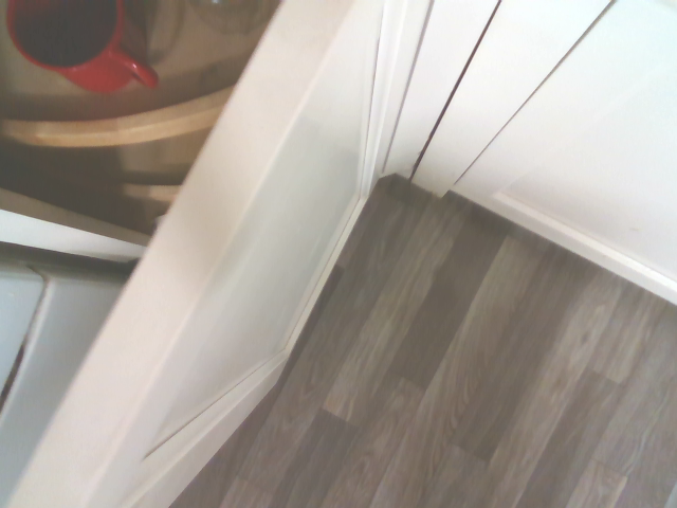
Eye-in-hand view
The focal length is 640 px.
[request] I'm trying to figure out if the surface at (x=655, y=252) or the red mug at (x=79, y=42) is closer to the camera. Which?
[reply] red mug at (x=79, y=42)
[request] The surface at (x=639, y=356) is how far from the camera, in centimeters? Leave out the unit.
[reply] 95.8
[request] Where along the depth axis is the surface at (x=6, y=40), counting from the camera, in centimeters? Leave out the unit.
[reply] 53.6
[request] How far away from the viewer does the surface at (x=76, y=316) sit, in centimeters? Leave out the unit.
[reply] 75.2
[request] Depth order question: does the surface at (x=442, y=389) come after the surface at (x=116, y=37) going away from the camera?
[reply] yes
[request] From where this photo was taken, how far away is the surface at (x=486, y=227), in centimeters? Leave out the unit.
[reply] 97.4
